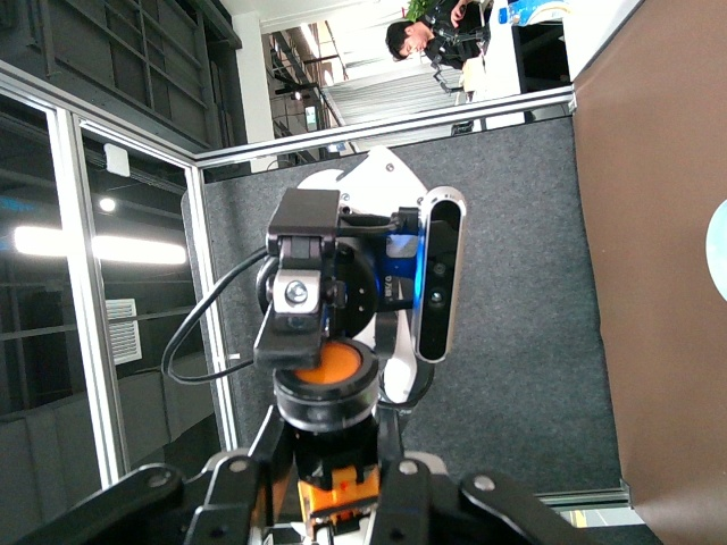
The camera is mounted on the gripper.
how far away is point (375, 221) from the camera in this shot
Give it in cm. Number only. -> 25
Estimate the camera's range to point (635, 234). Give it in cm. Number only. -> 100
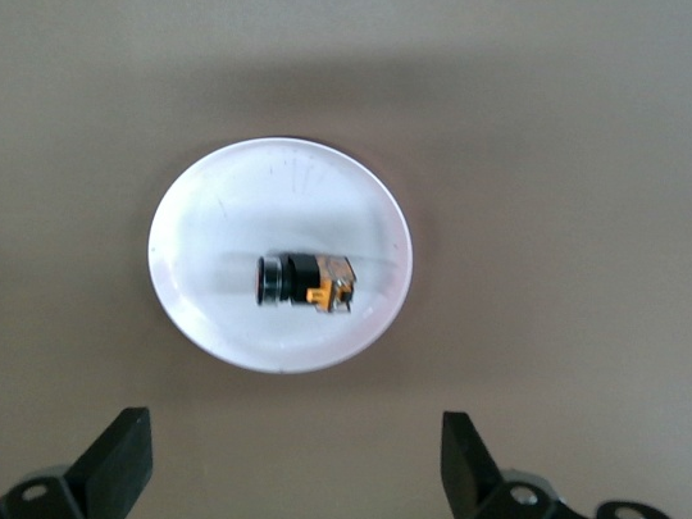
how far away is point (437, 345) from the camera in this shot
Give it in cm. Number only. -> 41
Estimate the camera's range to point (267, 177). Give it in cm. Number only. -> 34
